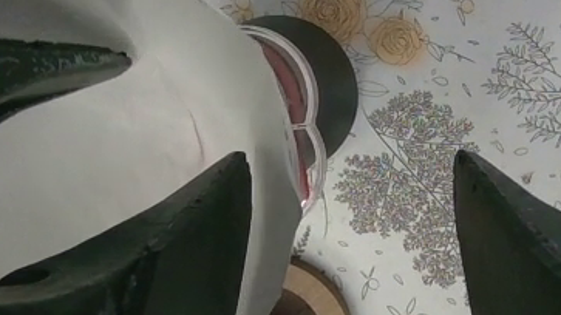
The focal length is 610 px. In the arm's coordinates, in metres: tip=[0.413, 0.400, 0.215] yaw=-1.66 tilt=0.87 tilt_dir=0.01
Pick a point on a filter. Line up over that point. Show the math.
Filter: pixel (57, 161)
Going straight down, the gripper lands at: (392, 120)
Gap right in the image ≈ -0.081 m
Gap up in the image ≈ 0.000 m
Image right, in the arm's axes = (cos(yaw), sin(yaw)) = (cos(-1.66), sin(-1.66)) = (-0.089, -0.996)
Image up, in the arm's axes = (-sin(yaw), cos(yaw)) = (0.996, -0.089)
Move = gap right × image right + gap up × image up = -0.081 × (-0.089, -0.996) + 0.000 × (0.996, -0.089) = (0.007, 0.081) m
Goal = tip + move = (0.413, 0.400) + (0.007, 0.081) = (0.420, 0.481) m
Distance to move = √(0.007² + 0.081²) = 0.081 m
Lined up already (within 0.02 m)? 0.081 ≥ 0.02, so no
